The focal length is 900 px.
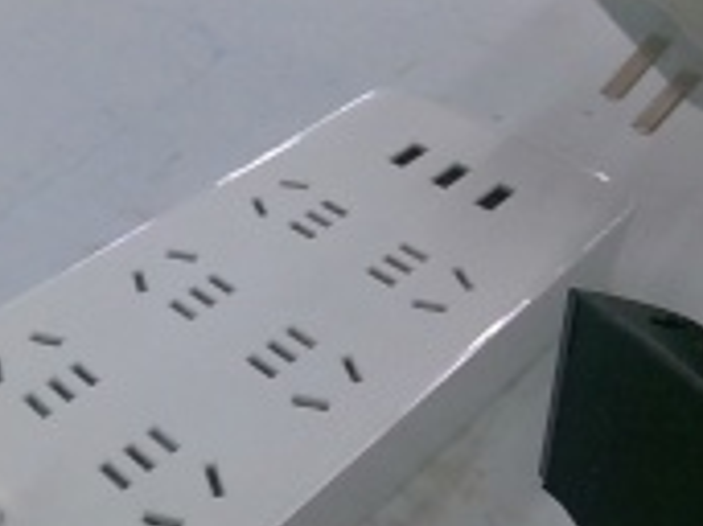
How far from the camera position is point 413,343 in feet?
0.67

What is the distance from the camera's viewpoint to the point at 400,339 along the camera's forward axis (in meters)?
0.21

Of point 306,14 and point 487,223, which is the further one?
point 306,14

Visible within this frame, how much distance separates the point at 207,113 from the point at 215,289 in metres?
0.14

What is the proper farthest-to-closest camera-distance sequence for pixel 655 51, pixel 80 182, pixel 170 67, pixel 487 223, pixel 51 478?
pixel 170 67, pixel 80 182, pixel 487 223, pixel 655 51, pixel 51 478

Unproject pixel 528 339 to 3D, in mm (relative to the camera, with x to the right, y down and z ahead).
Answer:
(42, 19, 233)

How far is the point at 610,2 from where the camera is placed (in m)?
0.21

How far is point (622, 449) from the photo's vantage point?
0.10 metres

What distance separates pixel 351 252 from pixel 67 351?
0.08 m

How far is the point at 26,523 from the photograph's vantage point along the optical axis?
0.15 m

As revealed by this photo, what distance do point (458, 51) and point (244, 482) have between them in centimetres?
25.4

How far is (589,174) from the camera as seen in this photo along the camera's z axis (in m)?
0.26

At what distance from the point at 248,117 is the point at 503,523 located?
181 millimetres

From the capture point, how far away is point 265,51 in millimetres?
368

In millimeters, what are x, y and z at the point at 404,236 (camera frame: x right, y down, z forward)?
(12, -6, 235)

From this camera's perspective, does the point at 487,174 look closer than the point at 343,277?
No

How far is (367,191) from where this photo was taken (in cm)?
24.9

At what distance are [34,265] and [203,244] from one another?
6.5 cm

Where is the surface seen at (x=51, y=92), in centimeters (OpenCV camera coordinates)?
(-11.4, -6.6, 33.2)

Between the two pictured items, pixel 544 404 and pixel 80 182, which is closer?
pixel 544 404

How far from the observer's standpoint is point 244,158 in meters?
0.31

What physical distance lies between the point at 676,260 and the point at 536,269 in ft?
0.25

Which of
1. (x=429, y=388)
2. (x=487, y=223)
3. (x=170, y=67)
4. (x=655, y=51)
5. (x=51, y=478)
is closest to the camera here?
(x=51, y=478)
